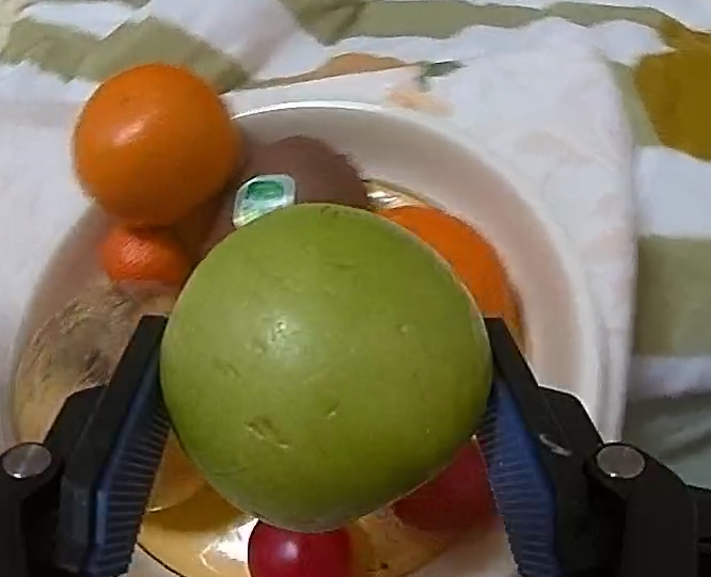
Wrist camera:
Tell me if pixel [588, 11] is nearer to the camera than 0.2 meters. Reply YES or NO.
NO
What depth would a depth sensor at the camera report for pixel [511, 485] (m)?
0.091 meters
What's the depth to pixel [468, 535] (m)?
0.189 meters
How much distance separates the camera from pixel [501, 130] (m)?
0.262 meters
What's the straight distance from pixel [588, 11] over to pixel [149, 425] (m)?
0.542 meters
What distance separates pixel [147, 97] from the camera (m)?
0.199 meters
